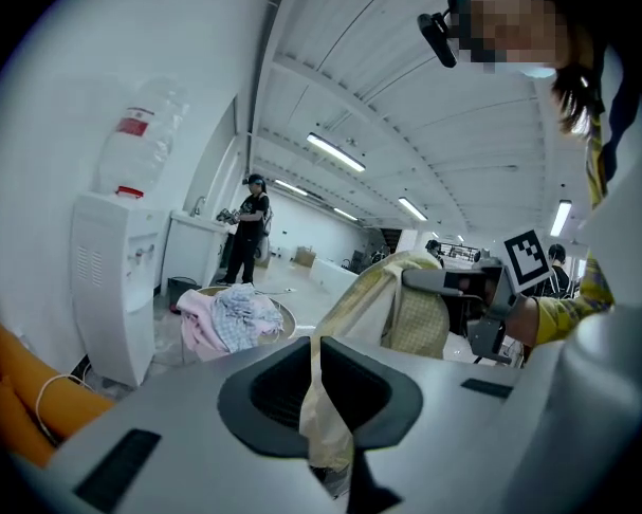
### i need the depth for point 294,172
Approx. 4.50 metres

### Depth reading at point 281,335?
Approx. 0.66 metres

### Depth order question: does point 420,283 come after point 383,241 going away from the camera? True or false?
False

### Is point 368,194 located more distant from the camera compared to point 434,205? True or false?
True

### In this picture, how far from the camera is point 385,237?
Approx. 5.07 metres

